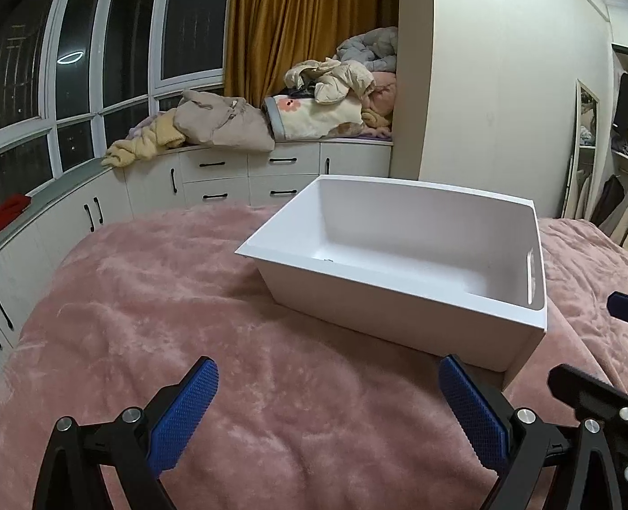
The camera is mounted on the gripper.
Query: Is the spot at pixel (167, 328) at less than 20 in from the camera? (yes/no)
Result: Yes
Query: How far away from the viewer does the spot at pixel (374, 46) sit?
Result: 47.3 in
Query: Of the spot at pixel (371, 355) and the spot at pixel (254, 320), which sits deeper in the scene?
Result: The spot at pixel (254, 320)
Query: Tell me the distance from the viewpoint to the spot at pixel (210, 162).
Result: 49.0 in
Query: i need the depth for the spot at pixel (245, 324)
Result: 11.2 in
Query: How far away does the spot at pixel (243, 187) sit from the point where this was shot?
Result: 52.8 in
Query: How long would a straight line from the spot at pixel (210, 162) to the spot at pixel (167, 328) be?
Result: 46.1 in
